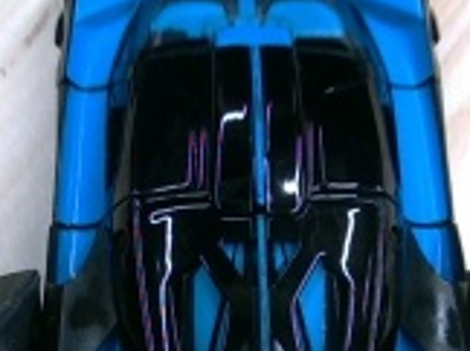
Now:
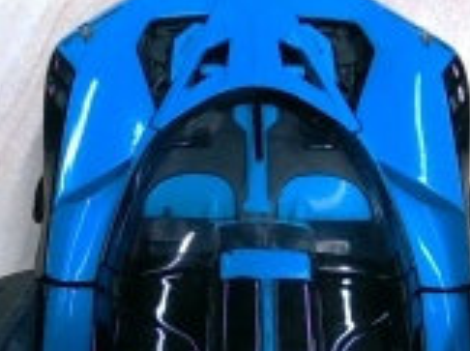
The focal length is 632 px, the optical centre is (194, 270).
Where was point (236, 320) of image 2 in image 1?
moved
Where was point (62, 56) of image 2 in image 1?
out of view
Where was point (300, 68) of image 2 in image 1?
moved
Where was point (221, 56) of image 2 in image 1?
moved
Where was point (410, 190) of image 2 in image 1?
moved
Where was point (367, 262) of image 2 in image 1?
moved
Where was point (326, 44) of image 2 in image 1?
out of view
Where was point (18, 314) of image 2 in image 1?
on the gripper
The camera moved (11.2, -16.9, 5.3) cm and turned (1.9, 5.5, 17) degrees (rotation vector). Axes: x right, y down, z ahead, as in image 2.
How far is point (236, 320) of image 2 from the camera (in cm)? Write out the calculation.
Match in image 1: it moved, so can't triangulate
Depth by eye ~ 7.1 cm
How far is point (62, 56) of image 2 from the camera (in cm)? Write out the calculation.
Match in image 1: out of view, so can't triangulate
Depth by eye ~ 8.9 cm
